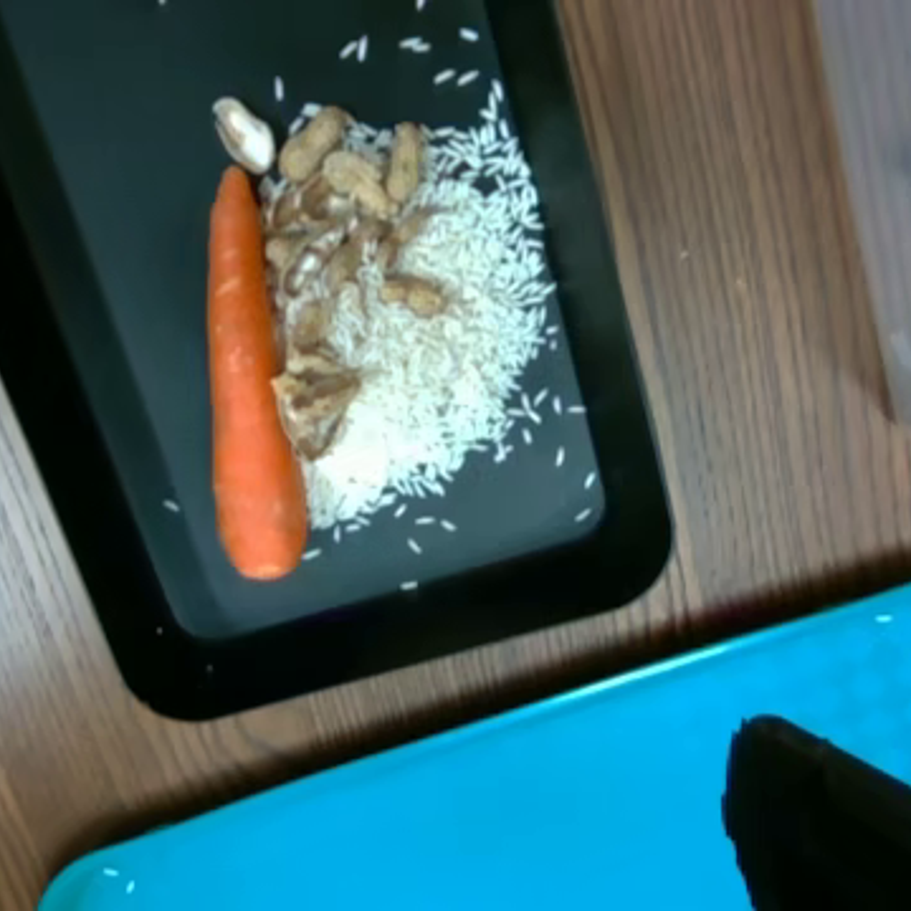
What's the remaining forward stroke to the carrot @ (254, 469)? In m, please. 0.168
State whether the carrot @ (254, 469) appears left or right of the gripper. left
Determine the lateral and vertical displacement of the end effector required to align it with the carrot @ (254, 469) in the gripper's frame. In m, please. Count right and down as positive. -0.028, 0.049
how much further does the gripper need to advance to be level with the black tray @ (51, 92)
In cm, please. 22.2
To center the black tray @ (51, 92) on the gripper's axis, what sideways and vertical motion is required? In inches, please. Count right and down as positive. -3.7, -2.4
